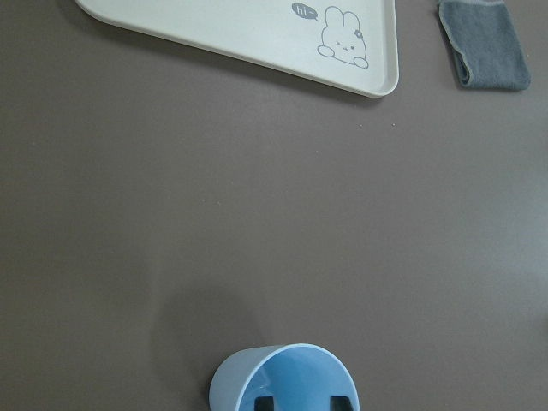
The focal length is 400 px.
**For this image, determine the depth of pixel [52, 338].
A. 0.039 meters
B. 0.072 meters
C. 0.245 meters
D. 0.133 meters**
C

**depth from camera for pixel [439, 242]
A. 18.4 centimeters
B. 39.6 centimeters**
B

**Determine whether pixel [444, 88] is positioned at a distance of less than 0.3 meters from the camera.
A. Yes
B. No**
B

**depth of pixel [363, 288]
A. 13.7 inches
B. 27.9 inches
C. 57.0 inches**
A

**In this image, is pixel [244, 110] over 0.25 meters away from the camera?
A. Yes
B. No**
A

